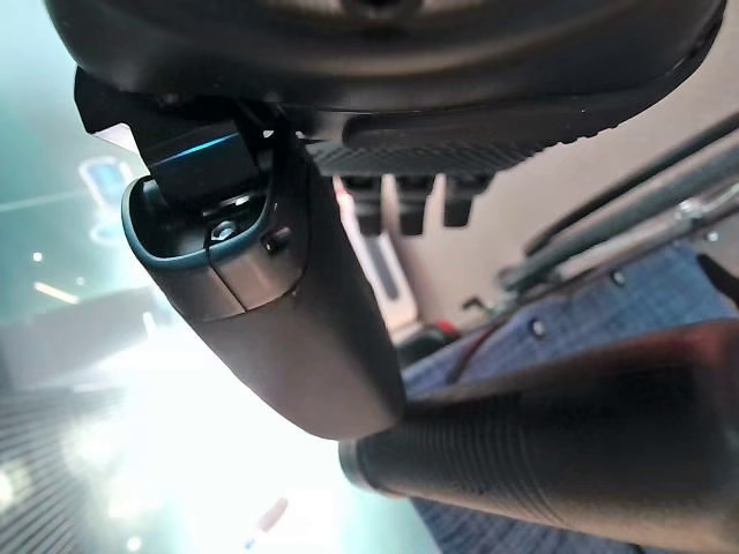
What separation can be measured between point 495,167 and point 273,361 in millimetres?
63

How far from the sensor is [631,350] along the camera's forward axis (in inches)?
2.84

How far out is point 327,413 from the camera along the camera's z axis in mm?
80

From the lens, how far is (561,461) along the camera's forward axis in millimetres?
73

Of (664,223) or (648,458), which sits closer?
(648,458)

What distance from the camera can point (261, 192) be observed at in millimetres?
55

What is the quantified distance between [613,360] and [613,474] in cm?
2.3

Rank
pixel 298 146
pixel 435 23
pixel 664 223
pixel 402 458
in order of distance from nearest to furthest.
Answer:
pixel 435 23 → pixel 298 146 → pixel 402 458 → pixel 664 223

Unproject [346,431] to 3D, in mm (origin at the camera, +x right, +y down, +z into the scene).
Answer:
(-5, 36, 87)

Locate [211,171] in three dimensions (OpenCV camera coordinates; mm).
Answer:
(-24, -18, 52)

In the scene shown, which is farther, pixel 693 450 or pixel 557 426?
pixel 557 426

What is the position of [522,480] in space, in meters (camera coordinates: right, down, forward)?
(0.036, 0.046, 0.082)

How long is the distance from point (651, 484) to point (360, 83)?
3.12 inches

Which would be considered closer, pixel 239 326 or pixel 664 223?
pixel 239 326

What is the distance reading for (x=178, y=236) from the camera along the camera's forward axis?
0.178 ft

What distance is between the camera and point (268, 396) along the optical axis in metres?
0.07

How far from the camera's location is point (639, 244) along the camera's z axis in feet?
1.01

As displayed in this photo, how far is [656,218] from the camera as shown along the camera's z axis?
308 mm

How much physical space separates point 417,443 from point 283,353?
7.2 centimetres

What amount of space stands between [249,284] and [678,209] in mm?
380

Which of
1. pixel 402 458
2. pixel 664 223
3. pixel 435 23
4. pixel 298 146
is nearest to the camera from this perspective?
pixel 435 23

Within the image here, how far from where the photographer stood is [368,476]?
144mm
